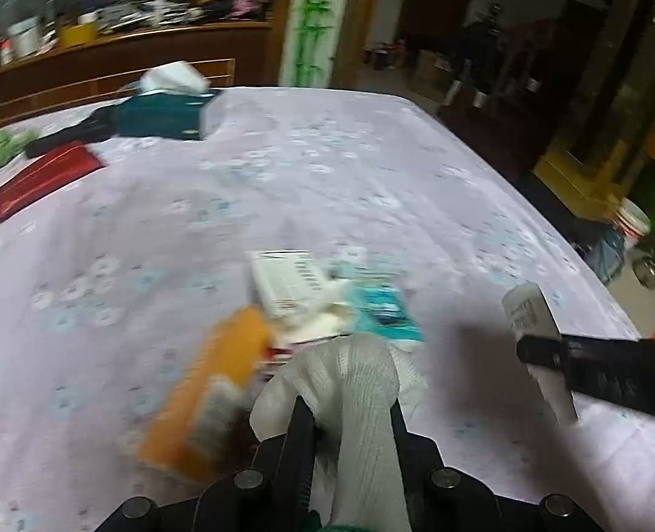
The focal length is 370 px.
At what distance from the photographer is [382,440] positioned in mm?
84

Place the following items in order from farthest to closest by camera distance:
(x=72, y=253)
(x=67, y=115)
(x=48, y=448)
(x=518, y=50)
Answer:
(x=518, y=50) > (x=67, y=115) > (x=72, y=253) > (x=48, y=448)

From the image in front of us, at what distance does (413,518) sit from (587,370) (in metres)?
0.114

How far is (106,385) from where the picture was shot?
21.2 cm

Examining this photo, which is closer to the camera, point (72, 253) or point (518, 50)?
point (72, 253)

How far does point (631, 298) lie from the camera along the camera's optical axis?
1700 mm

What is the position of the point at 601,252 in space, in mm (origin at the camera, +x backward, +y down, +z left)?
(-1530, -115, -1385)

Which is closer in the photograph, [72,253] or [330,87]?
[72,253]

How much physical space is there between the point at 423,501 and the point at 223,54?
1.127 metres

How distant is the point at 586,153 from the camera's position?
1680 mm

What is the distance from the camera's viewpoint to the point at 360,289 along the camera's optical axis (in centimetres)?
26.0

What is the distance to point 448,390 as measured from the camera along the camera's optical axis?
24.9 cm

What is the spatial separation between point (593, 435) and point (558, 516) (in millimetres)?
257

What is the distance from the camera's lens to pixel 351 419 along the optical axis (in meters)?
0.092

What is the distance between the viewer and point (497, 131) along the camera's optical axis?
269.8cm

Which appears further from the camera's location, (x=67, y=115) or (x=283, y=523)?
(x=67, y=115)

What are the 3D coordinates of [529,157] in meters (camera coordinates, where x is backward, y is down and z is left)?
(-2.358, -0.832, -1.444)

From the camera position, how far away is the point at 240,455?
177 millimetres

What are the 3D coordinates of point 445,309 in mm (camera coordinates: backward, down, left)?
(-308, 36, -101)

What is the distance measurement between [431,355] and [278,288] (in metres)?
0.125

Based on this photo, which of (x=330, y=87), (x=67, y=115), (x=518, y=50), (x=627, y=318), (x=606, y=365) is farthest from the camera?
(x=518, y=50)

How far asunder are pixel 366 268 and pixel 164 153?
0.310m

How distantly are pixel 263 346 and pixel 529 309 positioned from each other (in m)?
0.170
